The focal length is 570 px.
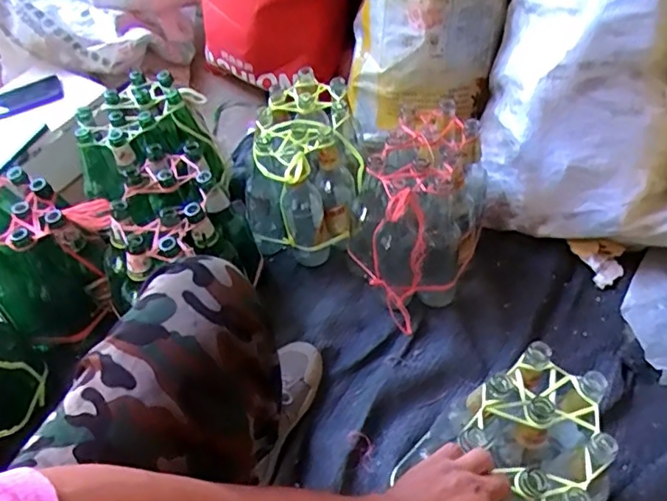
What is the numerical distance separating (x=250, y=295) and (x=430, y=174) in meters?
0.46

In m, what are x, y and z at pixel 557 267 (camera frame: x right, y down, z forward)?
(0.407, 0.030, 1.026)

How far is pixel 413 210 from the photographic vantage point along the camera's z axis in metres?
0.87

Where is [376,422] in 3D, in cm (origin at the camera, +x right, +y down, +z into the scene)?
(6.6, 26.4, 86.9)

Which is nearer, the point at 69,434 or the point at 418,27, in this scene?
the point at 69,434

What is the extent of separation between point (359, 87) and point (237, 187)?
32.9cm

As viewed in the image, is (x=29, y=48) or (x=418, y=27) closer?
(x=418, y=27)

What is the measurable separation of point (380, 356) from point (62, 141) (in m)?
0.82

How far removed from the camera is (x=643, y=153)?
35.90 inches

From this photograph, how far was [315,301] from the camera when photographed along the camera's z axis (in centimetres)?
101.3

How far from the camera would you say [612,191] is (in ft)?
3.07

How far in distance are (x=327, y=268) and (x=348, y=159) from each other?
0.674ft

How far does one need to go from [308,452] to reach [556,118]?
0.66 metres

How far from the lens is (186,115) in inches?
42.61

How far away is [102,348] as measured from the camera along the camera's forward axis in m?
0.39

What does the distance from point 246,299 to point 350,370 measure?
53.2cm

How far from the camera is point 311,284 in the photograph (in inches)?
40.68

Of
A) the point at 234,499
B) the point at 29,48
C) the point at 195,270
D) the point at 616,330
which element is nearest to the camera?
the point at 234,499

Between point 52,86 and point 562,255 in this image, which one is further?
point 52,86

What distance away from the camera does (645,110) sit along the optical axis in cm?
89.3

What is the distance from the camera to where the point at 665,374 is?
89.2 cm

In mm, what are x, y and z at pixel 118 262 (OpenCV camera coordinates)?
(-318, 18, 837)

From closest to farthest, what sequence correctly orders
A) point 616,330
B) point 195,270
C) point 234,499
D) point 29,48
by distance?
point 234,499, point 195,270, point 616,330, point 29,48
